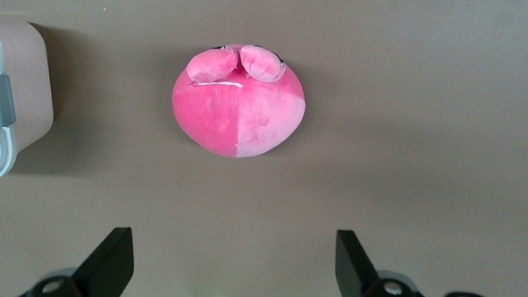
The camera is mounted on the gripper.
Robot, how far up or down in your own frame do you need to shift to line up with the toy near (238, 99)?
In the eye-in-hand camera, the up/down gap between the gripper's aim and the toy near (238, 99) is 4.4 cm up.
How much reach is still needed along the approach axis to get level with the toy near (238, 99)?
Measured along the approach axis, the fingertips are short of the toy near (238, 99) by 27.4 cm.
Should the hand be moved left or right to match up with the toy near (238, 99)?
From the hand's current position, the toy near (238, 99) is to the left.
